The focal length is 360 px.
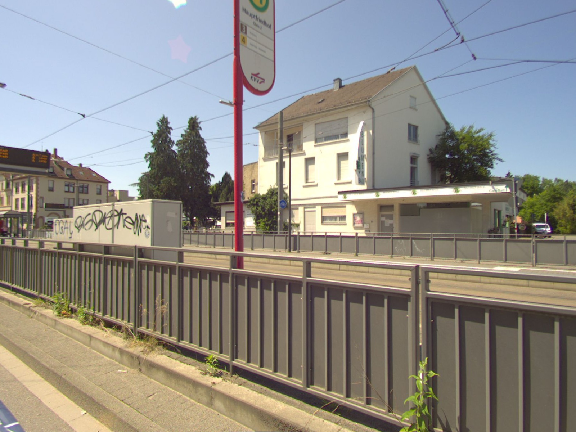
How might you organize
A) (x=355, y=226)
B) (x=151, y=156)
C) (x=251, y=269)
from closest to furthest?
(x=251, y=269)
(x=355, y=226)
(x=151, y=156)

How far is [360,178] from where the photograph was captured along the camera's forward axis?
25380 millimetres

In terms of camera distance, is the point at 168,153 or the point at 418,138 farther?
the point at 168,153

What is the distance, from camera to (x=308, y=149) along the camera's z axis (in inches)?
1150

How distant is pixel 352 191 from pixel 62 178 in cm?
7010

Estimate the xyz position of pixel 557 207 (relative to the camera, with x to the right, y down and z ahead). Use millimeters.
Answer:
(44157, -1424, 61866)

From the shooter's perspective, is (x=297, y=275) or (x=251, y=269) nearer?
(x=297, y=275)

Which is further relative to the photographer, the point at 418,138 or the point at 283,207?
the point at 418,138

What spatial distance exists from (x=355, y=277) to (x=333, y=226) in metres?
17.2

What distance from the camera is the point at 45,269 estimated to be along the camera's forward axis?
16.9ft

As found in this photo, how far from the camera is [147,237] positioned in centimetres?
355

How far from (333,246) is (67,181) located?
75845 millimetres

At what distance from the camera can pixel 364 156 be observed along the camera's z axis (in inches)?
1032

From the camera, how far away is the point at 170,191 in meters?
46.9

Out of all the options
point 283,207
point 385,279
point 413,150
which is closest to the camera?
point 385,279

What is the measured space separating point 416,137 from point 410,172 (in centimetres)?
537

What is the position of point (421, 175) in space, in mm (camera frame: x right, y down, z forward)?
(10877, -3189, 30104)

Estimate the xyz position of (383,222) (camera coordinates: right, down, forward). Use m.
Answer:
(6.69, 0.46, 25.60)

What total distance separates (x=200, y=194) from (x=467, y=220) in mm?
35968

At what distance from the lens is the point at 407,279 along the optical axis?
9924mm

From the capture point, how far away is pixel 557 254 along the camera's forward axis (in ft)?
35.1

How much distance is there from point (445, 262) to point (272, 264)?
19.3 ft

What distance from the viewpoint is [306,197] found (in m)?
29.2
